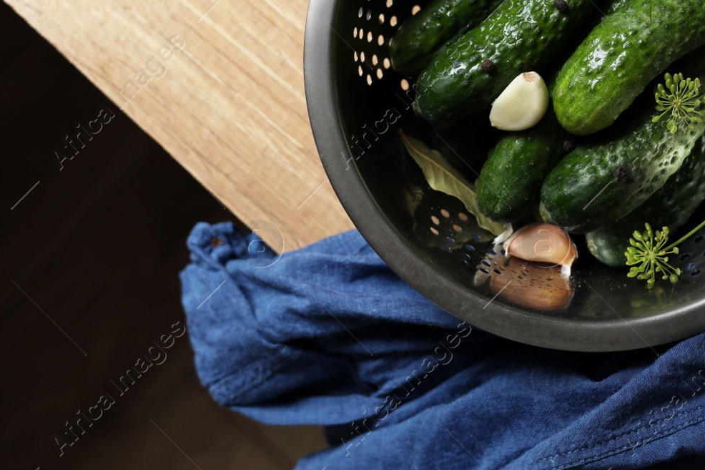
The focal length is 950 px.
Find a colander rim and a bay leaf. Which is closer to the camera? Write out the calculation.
Colander rim: at (533, 320), depth ≈ 32.8 cm
Bay leaf: at (448, 179), depth ≈ 38.0 cm
Compare the depths: 32.8 < 38.0
Answer: colander rim
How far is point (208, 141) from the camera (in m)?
0.420
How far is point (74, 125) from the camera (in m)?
0.521
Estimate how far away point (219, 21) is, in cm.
41.4
